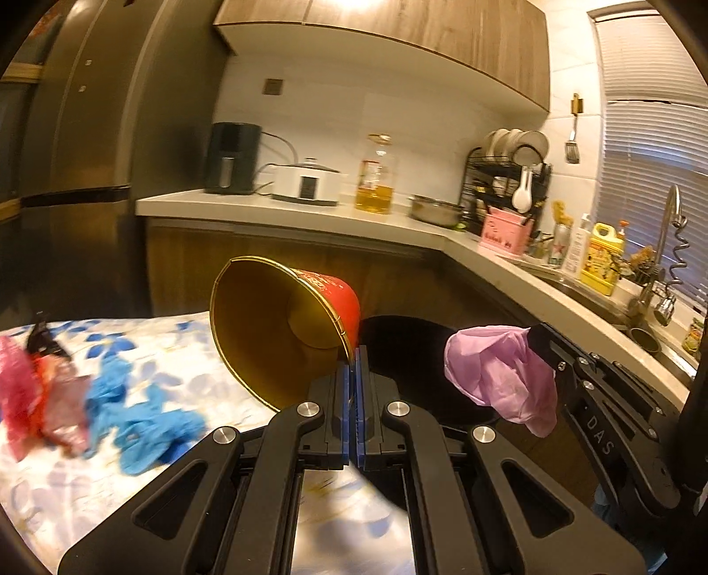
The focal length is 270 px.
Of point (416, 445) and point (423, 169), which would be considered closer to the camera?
point (416, 445)

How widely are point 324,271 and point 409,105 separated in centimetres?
100.0

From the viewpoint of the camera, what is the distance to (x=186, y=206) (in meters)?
0.67

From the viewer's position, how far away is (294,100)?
105.8 cm

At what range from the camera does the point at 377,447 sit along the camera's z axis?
6.8 cm

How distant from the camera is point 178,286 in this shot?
771 mm

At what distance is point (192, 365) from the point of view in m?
0.33

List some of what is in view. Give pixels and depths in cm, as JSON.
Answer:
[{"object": "flowered cloth", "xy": [146, 354], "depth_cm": 30.8}, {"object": "red cup", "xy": [305, 330], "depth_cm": 16.5}, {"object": "blue gloves", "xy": [146, 425], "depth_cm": 16.8}, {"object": "black bin", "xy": [412, 354], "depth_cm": 42.4}]

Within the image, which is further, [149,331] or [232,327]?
[149,331]

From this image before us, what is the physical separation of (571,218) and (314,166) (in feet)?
3.37

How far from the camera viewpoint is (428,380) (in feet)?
1.38

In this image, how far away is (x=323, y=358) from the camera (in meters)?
0.16

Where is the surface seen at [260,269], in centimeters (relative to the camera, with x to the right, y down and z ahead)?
(-4.6, -1.0, 13.3)

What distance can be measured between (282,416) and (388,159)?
1129 millimetres

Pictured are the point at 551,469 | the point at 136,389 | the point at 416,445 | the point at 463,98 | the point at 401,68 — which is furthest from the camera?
the point at 463,98

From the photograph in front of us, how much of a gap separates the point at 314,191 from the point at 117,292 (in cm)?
76.2

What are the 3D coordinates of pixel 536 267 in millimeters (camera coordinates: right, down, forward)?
(612, -73, 755)

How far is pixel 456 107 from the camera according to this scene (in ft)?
3.77
